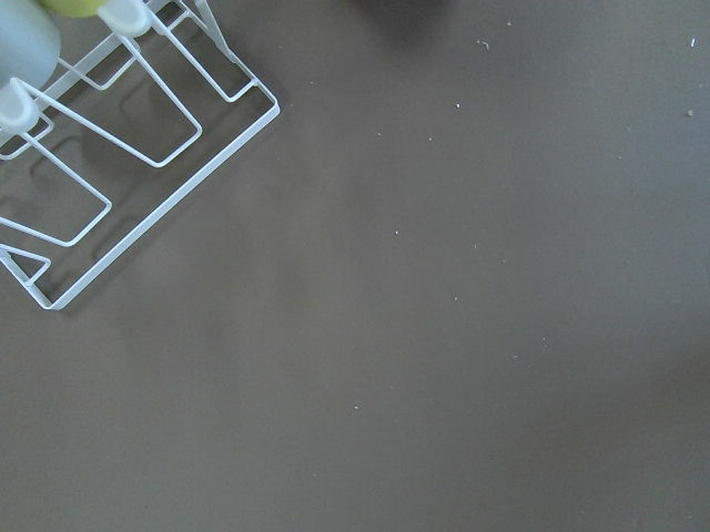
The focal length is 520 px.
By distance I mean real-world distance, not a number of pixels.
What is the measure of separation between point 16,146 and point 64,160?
0.04m

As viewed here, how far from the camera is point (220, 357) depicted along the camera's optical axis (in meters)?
0.38

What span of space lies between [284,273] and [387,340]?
92 millimetres

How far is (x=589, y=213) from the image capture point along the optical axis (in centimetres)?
39.1

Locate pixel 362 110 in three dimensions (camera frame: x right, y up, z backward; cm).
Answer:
(0.5, 12.3, -39.9)

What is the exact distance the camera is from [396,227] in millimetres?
389

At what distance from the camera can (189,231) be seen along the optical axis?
38.8 cm

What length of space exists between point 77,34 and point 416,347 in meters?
0.36

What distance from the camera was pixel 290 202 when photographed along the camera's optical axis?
1.283ft

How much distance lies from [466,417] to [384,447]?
63 millimetres

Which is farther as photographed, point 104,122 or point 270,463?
point 104,122

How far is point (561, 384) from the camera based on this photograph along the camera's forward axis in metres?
0.38

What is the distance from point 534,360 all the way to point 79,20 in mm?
438

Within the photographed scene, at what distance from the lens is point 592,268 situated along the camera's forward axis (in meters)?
0.39

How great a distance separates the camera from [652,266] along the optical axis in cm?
38.6

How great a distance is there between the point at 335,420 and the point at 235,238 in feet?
0.50

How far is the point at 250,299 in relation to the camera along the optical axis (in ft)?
1.25

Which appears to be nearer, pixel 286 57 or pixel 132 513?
pixel 132 513

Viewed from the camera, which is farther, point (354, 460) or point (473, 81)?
point (473, 81)

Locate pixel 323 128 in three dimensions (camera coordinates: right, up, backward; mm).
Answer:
(-25, 109, -398)

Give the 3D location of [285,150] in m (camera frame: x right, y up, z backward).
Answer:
(-0.054, 0.091, -0.396)
